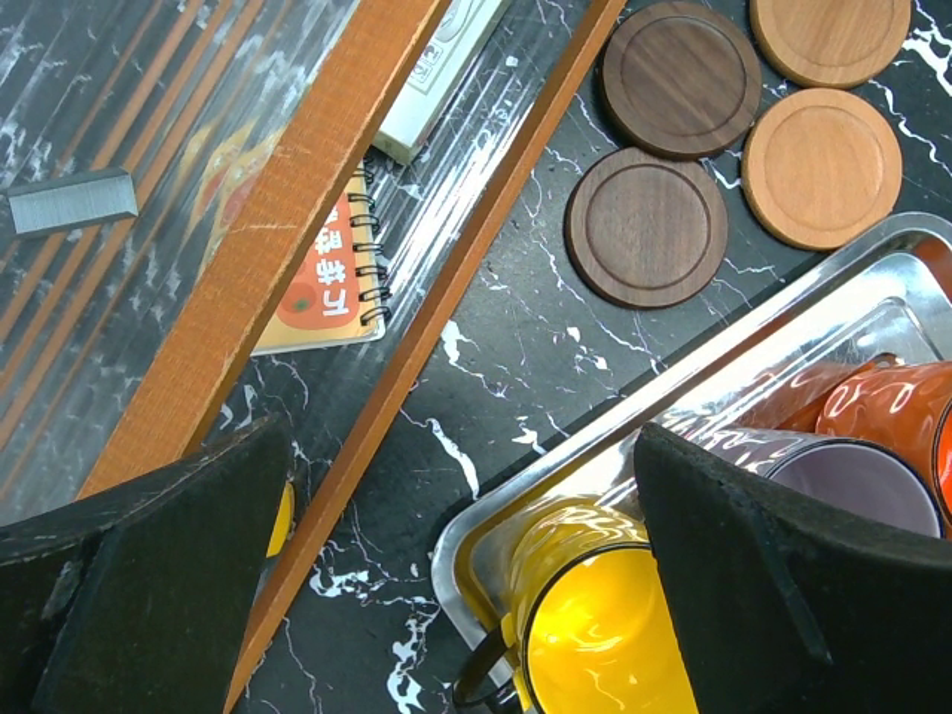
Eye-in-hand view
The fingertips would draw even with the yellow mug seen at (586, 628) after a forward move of 0.9 cm.
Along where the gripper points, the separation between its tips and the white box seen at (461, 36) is 21.4 cm.
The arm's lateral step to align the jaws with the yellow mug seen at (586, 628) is 6.7 cm right.
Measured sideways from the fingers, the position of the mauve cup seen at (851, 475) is 17.1 cm right.
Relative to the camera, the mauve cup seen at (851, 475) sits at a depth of 25.3 cm.
